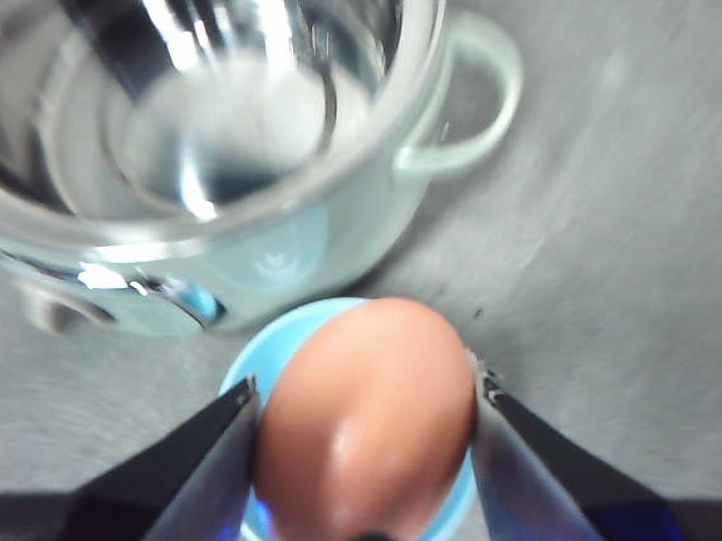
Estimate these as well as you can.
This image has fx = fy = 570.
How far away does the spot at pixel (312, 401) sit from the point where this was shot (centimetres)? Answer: 10.9 cm
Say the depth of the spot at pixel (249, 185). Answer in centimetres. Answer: 32.6 cm
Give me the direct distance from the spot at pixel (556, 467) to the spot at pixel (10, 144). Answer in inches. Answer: 10.5 in
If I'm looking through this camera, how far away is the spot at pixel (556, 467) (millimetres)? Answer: 89 mm
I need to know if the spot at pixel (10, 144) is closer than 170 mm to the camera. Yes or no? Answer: No
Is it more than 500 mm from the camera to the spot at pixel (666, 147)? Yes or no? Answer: No
